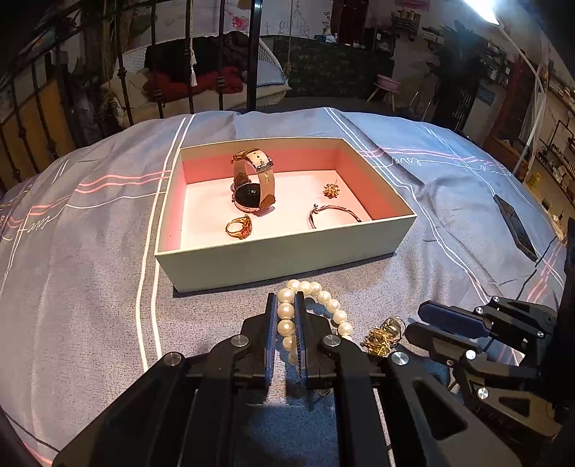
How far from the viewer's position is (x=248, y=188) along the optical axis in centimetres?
22.3

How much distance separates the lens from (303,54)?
1667mm

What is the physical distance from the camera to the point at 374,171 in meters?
0.203

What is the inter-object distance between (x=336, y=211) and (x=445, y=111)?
2740 mm

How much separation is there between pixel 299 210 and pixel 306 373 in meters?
0.178

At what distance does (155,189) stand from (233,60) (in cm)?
136.5

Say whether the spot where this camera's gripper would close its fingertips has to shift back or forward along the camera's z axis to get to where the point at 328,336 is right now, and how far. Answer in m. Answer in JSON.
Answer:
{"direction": "back", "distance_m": 0.050}

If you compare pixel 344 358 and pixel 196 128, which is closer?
pixel 344 358

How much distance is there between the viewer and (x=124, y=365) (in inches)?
4.04

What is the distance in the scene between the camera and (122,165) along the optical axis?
9.17 inches

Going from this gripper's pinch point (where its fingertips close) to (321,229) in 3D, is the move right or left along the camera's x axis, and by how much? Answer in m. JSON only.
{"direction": "right", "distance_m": 0.022}

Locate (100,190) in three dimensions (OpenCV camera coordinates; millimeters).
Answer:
(-246, -67, 207)

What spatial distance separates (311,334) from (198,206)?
0.603 feet

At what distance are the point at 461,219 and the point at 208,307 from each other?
32.5 centimetres

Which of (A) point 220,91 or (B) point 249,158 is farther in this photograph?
(A) point 220,91

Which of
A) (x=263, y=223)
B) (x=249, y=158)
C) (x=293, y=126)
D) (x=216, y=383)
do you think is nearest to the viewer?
(x=216, y=383)

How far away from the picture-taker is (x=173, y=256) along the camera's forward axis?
0.120 metres

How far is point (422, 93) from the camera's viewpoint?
195.5 cm

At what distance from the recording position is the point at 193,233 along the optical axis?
19.2cm

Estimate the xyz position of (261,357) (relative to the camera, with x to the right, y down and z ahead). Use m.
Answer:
(-0.009, 0.042, 0.073)

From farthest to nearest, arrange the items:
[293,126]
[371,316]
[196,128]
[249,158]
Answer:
[293,126] → [196,128] → [249,158] → [371,316]

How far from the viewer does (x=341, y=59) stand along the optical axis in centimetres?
184.6

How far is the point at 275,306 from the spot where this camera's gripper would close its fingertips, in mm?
21

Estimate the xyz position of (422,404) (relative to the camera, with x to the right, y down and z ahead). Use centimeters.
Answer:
(4.3, 5.2, 4.6)

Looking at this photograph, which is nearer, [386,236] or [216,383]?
[216,383]

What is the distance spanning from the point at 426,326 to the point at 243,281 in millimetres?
131

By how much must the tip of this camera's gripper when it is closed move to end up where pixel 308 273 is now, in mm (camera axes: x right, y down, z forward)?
(17, -10, 44)
